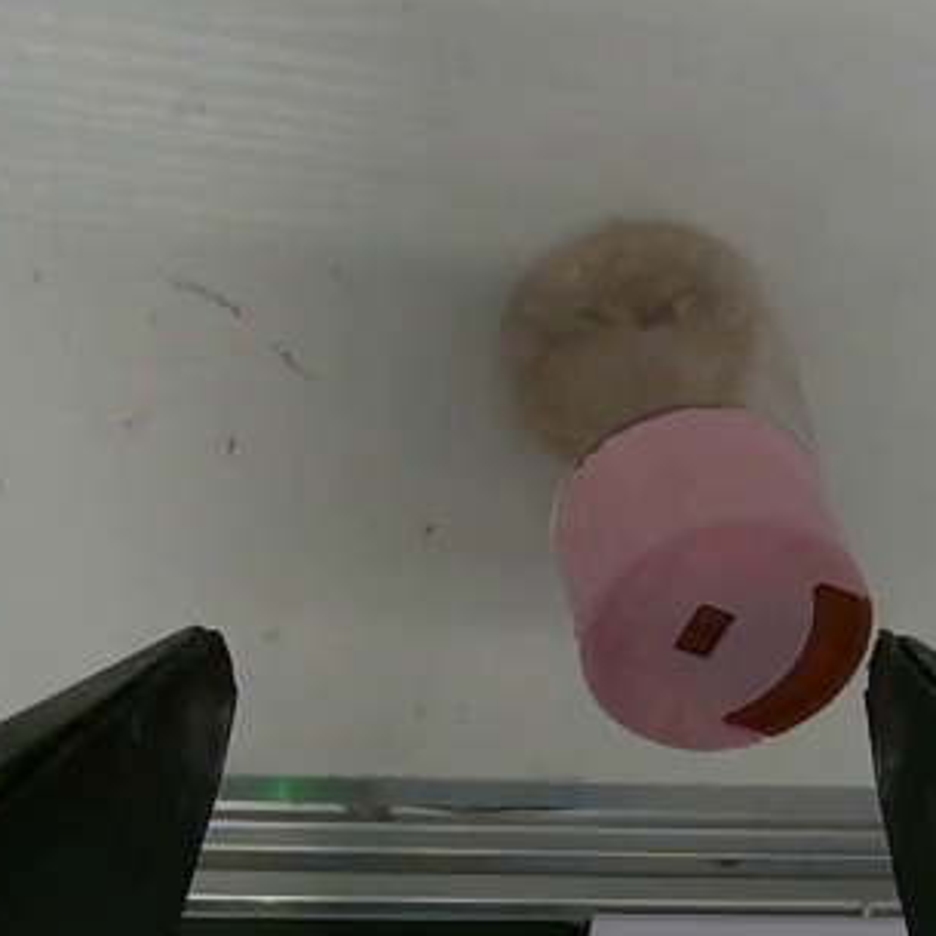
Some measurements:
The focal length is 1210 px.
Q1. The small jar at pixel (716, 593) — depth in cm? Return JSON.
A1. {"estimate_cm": 18.4}

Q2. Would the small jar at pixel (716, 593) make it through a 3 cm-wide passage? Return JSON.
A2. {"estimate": false}

